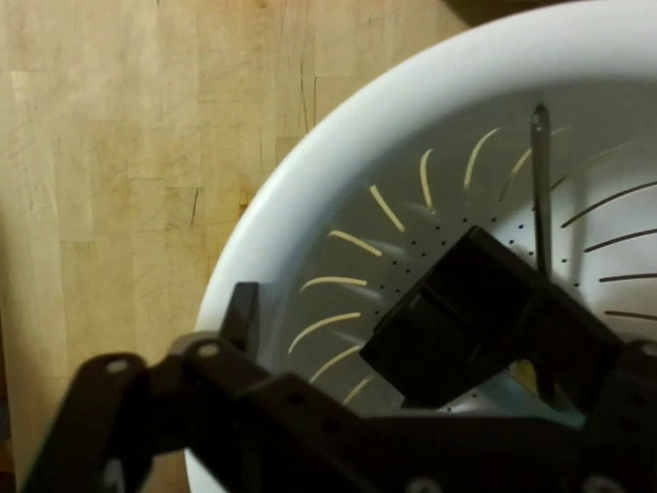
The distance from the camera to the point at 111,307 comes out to 12.7 in.
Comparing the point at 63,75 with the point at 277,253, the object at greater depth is the point at 63,75.
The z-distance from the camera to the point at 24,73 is 11.8 in.
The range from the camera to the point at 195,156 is 12.1 in.
